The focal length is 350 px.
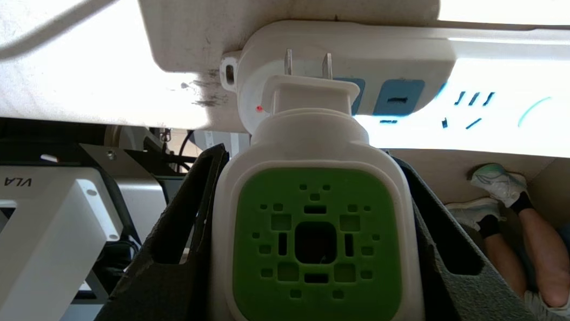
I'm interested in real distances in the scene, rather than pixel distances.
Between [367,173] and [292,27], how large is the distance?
0.335 feet

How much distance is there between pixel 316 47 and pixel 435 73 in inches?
2.17

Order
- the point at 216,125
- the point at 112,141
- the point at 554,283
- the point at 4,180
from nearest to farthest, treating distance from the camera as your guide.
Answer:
the point at 216,125, the point at 4,180, the point at 112,141, the point at 554,283

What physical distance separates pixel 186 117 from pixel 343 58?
117 millimetres

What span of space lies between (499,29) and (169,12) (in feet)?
0.554

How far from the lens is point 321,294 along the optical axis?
2.90 inches

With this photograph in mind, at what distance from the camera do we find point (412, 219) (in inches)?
3.41

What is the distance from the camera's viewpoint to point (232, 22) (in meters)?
0.181

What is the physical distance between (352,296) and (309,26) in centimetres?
12.9

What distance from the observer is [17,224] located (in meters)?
0.347

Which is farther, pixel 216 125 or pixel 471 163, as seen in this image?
pixel 471 163

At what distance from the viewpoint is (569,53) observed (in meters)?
0.157

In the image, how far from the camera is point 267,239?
0.078 meters

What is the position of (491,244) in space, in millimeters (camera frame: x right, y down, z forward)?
(859, 351, 1430)

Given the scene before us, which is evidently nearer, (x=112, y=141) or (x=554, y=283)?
(x=112, y=141)

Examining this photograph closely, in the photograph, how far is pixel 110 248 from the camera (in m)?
0.466

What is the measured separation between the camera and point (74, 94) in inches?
8.50

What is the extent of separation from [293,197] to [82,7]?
0.553 ft

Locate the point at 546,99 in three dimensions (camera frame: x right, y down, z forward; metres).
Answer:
(0.129, -0.030, 0.173)

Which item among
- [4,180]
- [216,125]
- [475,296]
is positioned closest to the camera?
[475,296]

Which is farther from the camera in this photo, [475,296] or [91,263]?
[91,263]

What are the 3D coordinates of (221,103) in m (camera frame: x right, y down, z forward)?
(-0.040, -0.036, 0.217)

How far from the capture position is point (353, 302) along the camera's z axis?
7.4 cm
